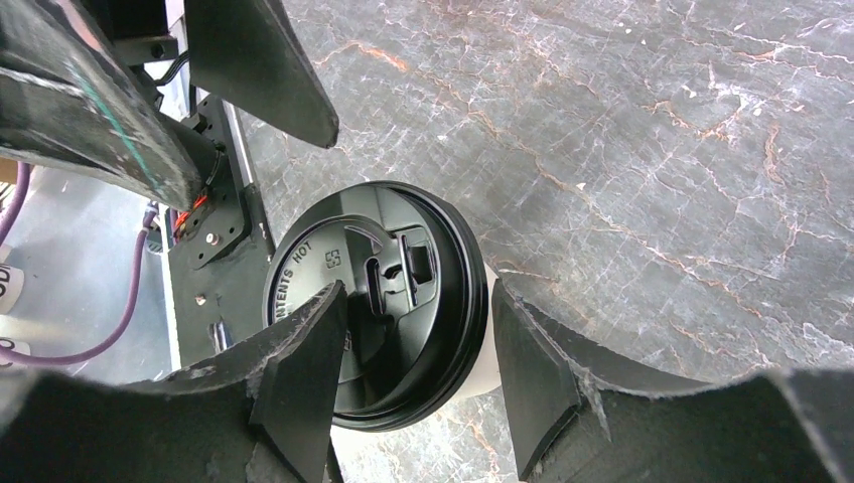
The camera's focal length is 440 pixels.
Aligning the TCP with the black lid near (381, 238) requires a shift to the left.
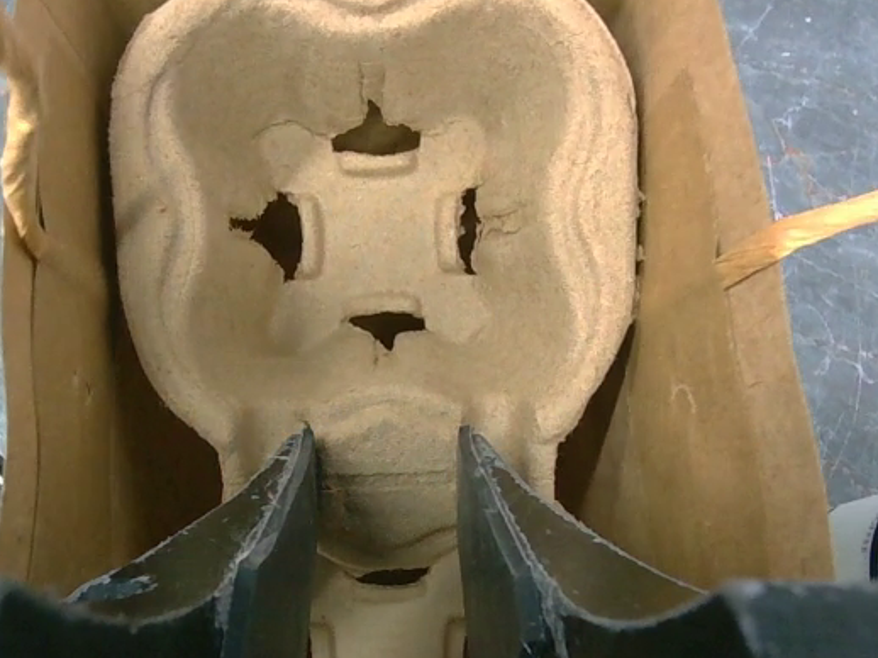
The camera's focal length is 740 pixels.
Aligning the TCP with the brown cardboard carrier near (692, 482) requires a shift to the right.
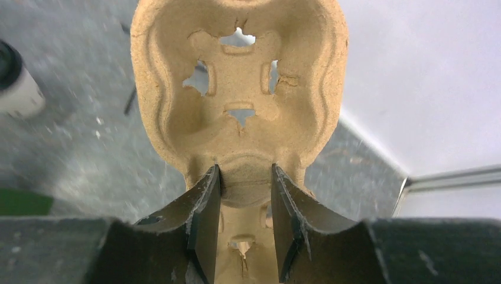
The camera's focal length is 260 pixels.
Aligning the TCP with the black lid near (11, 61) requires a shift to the left.
